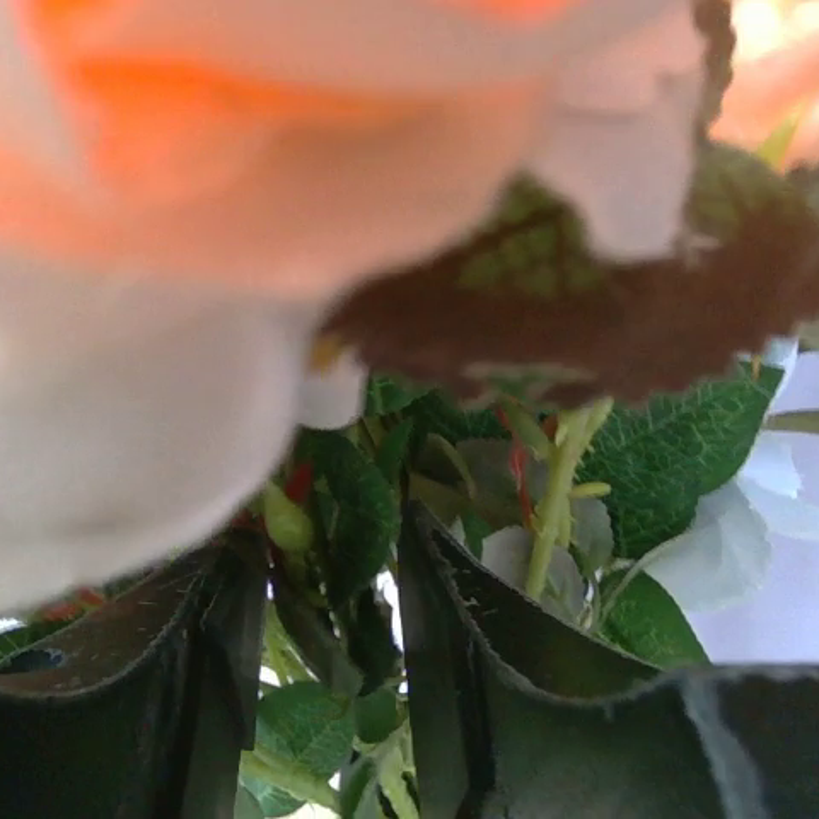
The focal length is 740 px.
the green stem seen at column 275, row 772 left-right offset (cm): 1.5 to the left
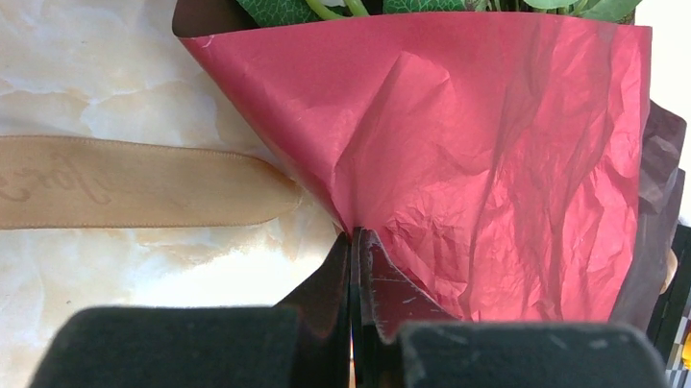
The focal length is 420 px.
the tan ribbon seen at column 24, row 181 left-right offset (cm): 8.9 to the left
